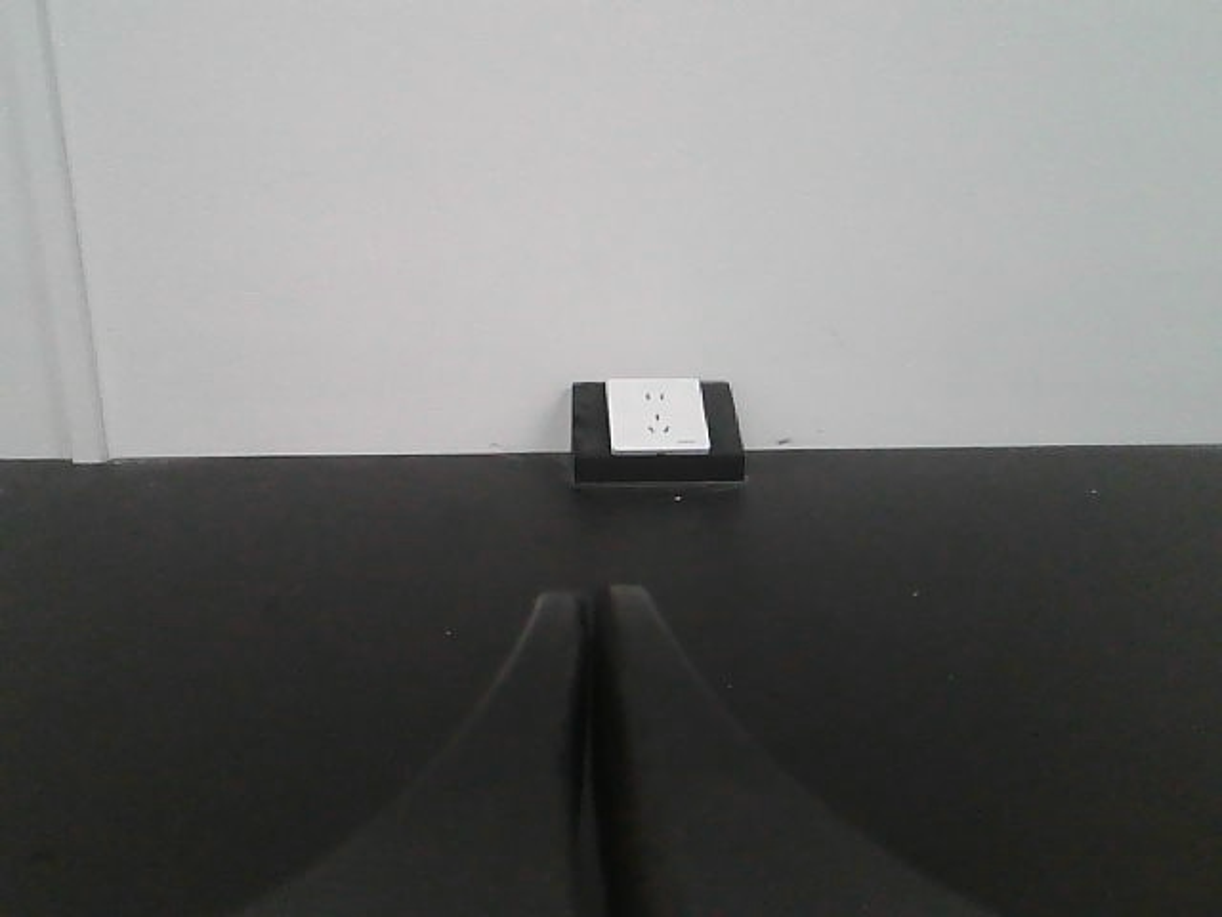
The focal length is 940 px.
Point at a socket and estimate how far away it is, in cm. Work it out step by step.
Position in the image: (655, 415)
Opposite edges: (610, 416), (705, 416)
Size in pixels = 705 − 610 = 95 px
Actual size ≈ 8.4 cm
Depth = focal length × actual size ÷ size in pixels = 940 × 8.4 ÷ 95 = 83.1 cm
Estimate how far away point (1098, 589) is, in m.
0.614
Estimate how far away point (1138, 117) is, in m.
0.826
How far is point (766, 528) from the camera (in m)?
0.714
